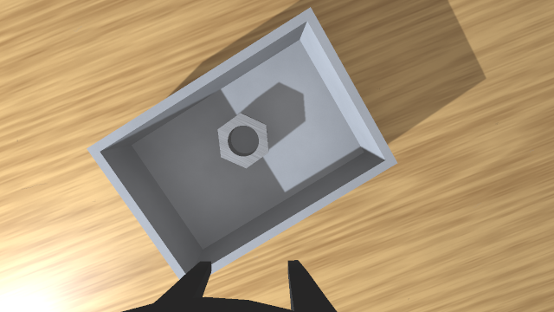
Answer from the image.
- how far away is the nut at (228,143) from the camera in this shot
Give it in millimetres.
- ~238 mm.
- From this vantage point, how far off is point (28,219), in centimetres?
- ~26.5 cm.
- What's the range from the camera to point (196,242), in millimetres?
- ~266 mm.
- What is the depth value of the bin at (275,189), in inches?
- ~10.4 in.
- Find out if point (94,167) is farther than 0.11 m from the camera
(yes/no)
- Yes.
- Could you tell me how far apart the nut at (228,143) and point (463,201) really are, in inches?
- ~8.7 in.
